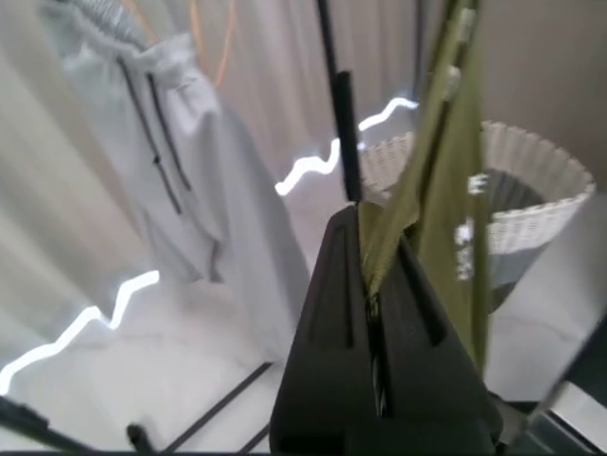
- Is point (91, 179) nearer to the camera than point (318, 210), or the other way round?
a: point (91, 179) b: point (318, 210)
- a
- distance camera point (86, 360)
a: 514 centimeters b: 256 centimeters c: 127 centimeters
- c
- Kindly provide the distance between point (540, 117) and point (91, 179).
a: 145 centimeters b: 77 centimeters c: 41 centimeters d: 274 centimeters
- a
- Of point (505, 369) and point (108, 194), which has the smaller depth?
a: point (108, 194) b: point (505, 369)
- b
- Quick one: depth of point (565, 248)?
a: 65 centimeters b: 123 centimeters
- b
